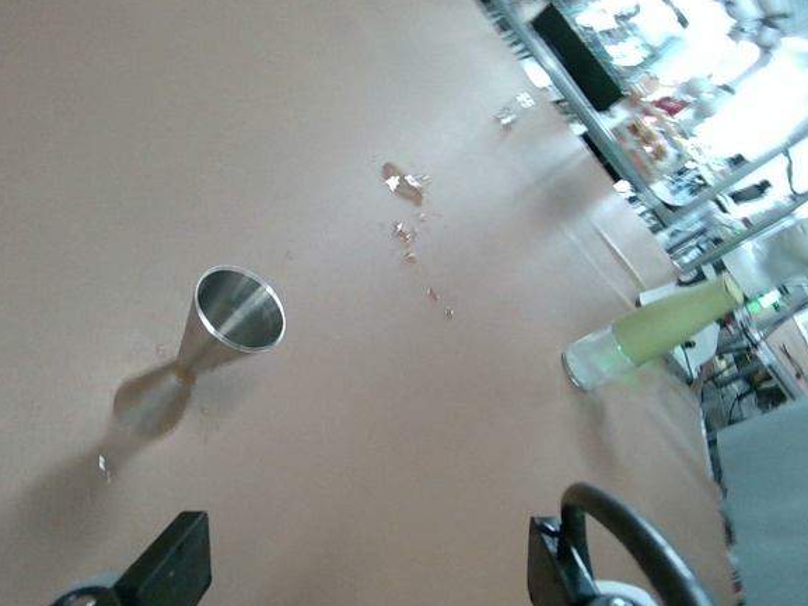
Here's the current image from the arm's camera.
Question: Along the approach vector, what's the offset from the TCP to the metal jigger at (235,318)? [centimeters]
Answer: 12.3 cm

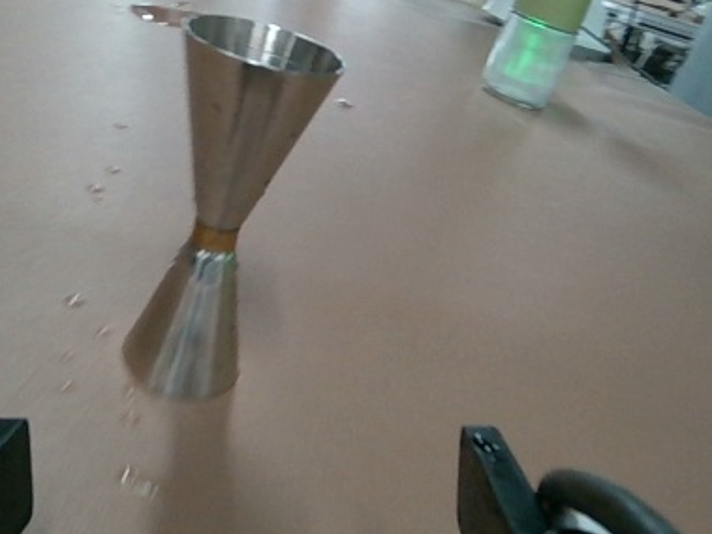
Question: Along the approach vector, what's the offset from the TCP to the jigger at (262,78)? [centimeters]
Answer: 3.9 cm

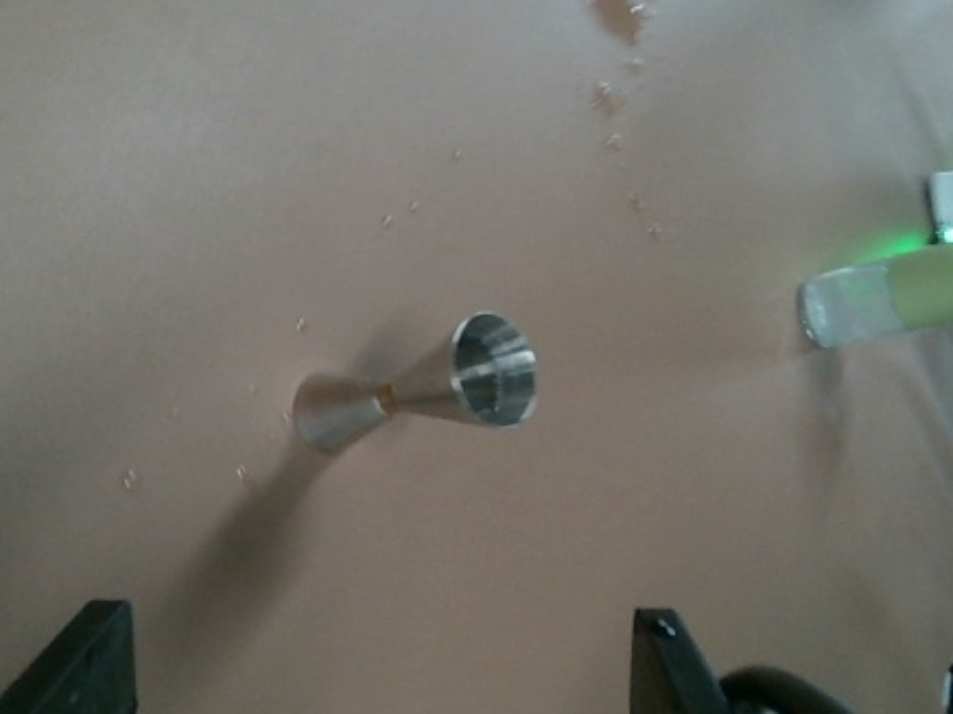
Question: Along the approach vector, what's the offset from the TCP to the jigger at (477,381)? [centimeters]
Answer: 18.3 cm

